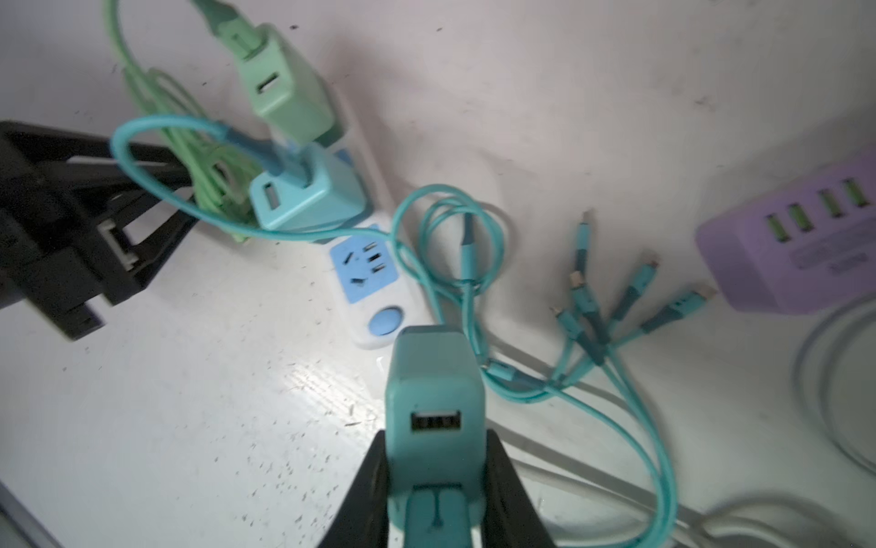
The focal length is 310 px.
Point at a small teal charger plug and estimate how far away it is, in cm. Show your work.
Position in the image: (436, 402)
Opposite edges: (386, 436), (485, 435)
Size in the image = √((485 − 386)² + (436 − 435)²) = 99 px
True size ≈ 2.5 cm
Distance = focal length × true size ÷ size in the image = 310 × 2.5 ÷ 99 = 7.8 cm
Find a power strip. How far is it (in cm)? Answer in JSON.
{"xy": [789, 252], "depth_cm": 13.4}
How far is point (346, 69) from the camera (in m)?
0.219
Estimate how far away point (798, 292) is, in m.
0.133
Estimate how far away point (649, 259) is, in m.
0.173
